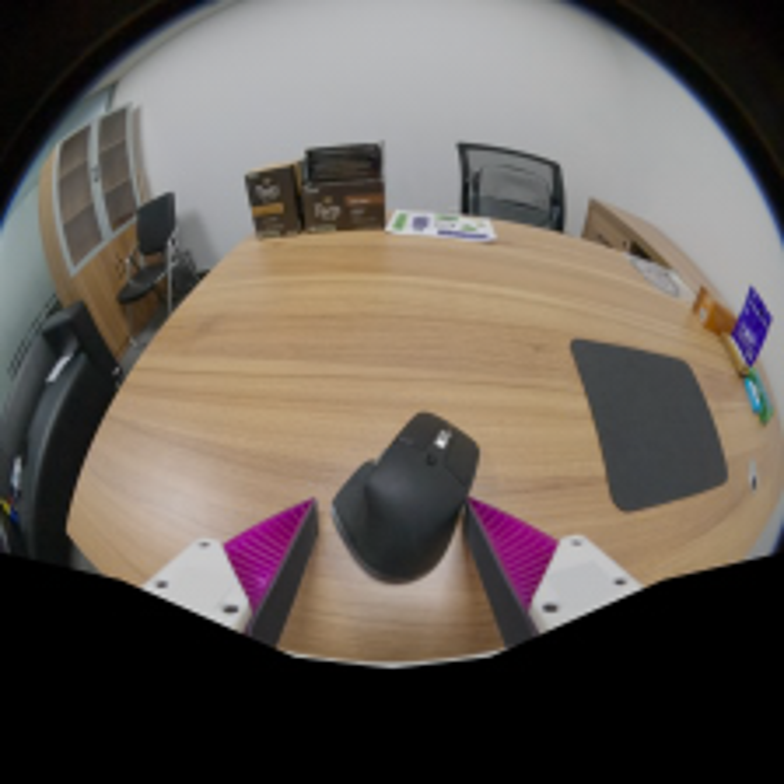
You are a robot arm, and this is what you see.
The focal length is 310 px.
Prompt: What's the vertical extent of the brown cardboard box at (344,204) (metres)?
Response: 0.093

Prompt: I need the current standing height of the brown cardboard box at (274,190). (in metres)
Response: 0.135

